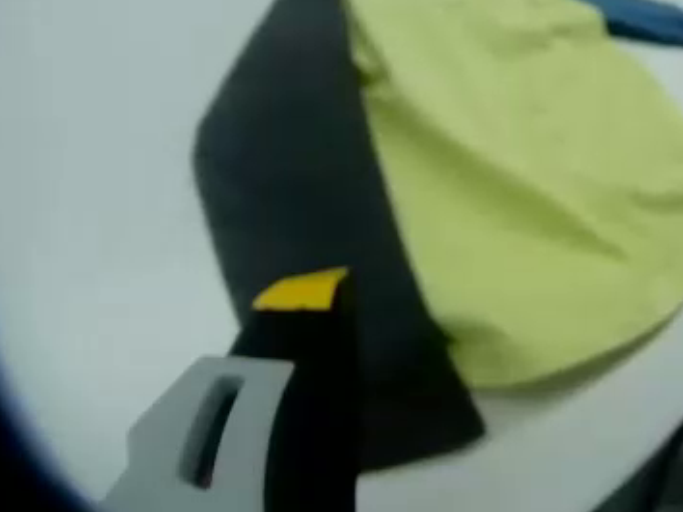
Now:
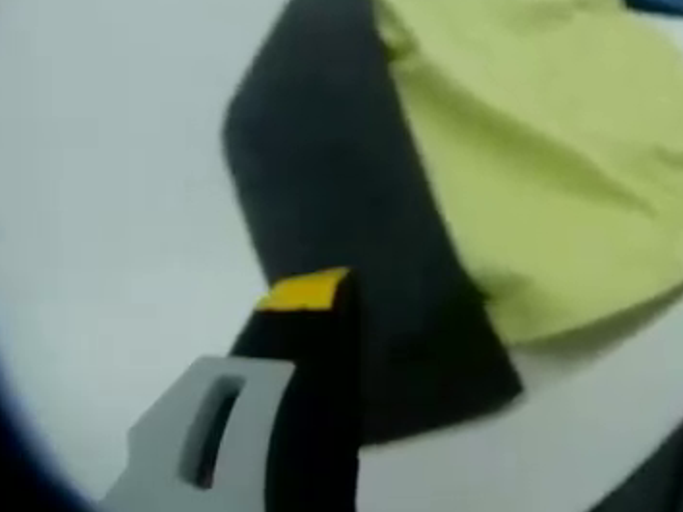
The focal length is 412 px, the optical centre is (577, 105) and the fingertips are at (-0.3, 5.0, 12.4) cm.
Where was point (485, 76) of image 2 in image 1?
[458, 109]
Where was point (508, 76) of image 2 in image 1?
[483, 108]
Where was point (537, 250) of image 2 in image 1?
[504, 295]
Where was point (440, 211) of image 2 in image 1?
[408, 252]
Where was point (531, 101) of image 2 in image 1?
[505, 136]
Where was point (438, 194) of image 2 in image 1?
[407, 233]
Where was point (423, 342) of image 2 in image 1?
[389, 382]
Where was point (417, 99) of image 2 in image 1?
[389, 129]
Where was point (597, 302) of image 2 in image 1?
[562, 350]
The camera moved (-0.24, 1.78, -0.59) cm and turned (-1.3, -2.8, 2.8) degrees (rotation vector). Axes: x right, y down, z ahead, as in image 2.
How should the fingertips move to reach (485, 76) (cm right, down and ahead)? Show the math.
Match in image 1: (458, 109)
Lens distortion: small
Without the rotation = (458, 109) rotated by (1.3, 2.8, -2.8) degrees = (480, 105)
Parallax in y = 105 − 76 = 29 px
Pixels from centre = 105 − 105 = 0 px
Depth = (focal length × move down − pixels from centre × move ahead) / parallax = (412 × 1.78 − 0 × (-0.59)) / 29 = (733.36 − 0) / 29 = 733.36 / 29 = 25.3 cm
Right of the camera ≈ -5.8 cm
Down from the camera ≈ -1.8 cm
Offset = (right, down, depth) − fingertips = (-5.8, -1.8, 25.3) − (-0.3, 5.0, 12.4) = (-5.5, -6.8, 12.9) cm
Between the fingers? no
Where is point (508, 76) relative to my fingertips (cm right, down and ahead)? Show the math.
Match in image 1: (483, 108)
Lens distortion: small
Without the rotation = (483, 108) rotated by (1.3, 2.8, -2.8) degrees = (504, 103)
Parallax in y = 103 − 76 = 27 px
Pixels from centre = 103 − 105 = -2 px
Depth = (focal length × move down − pixels from centre × move ahead) / parallax = (412 × 1.78 − (-2) × (-0.59)) / 27 = (733.36 − 1.18) / 27 = 732.18 / 27 = 27.1 cm
Right of the camera = (x − centre x) × depth / focal length = (508 − 577) × 27.1 / 412 = -4.5 cm
Down from the camera = (y − centre y) × depth / focal length = (76 − 105) × 27.1 / 412 = -1.9 cm
Offset = (right, down, depth) − fingertips = (-4.5, -1.9, 27.1) − (-0.3, 5.0, 12.4) = (-4.2, -6.9, 14.7) cm
Between the fingers? no
